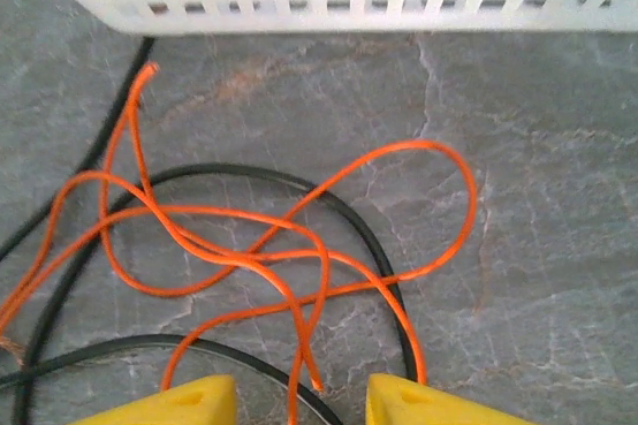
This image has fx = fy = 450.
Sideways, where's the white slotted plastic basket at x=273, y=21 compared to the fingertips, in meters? Around 0.009 meters left.
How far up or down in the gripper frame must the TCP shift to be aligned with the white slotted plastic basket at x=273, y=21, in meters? Moving 0.069 meters up aligns it.
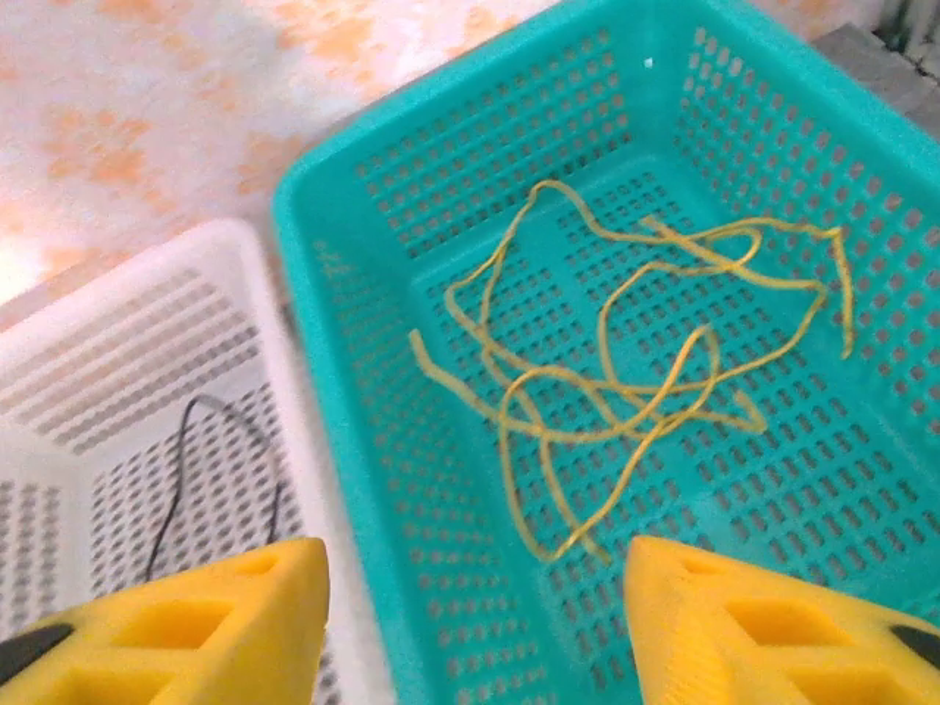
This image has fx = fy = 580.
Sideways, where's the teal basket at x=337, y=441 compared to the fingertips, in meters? Around 0.058 meters left.
